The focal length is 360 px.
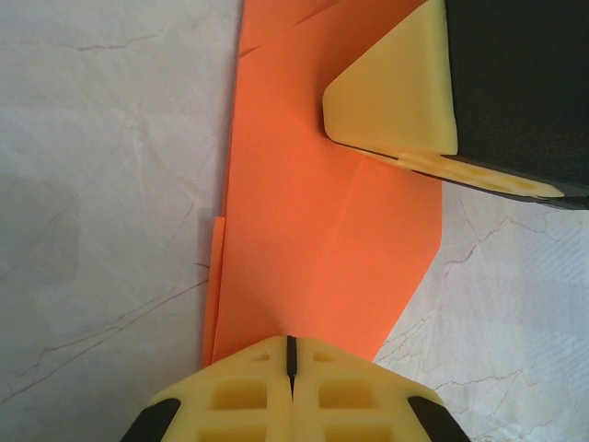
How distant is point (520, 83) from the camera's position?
0.242ft

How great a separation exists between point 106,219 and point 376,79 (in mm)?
69

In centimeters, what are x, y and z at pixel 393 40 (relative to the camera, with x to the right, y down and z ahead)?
(2.4, -4.2, 8.3)

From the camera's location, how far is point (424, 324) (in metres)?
0.140

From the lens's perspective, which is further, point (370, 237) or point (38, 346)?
point (370, 237)

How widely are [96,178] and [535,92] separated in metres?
0.090

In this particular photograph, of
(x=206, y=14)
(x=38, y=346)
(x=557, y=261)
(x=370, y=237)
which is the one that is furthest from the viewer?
(x=557, y=261)

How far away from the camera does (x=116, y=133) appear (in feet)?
0.239

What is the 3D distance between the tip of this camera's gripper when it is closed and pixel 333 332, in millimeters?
21

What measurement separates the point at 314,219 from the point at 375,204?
2.8 centimetres

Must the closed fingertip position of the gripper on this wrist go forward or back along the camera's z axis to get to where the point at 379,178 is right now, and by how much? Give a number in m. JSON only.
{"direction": "forward", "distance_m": 0.031}

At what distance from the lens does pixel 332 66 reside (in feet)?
0.362

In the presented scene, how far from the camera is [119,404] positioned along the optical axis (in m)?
0.072

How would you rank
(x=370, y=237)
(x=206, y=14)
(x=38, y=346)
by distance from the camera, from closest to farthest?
(x=38, y=346) < (x=206, y=14) < (x=370, y=237)

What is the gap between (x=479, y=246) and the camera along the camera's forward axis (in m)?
0.171

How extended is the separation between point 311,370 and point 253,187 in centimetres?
4.5

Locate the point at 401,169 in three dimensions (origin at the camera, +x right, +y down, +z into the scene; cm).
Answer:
(4.1, -1.9, 13.2)

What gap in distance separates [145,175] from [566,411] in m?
0.312

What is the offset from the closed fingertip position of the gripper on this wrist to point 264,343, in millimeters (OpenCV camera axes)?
(-7, -7, -7)

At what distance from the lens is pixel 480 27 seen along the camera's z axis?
7.5 cm

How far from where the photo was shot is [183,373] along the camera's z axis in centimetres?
8.0

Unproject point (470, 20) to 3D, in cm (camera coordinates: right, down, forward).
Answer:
(3.8, -4.2, 7.5)

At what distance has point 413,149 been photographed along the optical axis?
85 millimetres

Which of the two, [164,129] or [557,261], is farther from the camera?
[557,261]

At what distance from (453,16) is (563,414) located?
284 mm

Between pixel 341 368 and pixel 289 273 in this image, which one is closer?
pixel 341 368

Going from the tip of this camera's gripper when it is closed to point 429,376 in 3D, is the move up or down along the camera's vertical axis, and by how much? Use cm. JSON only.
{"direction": "down", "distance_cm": 2.6}
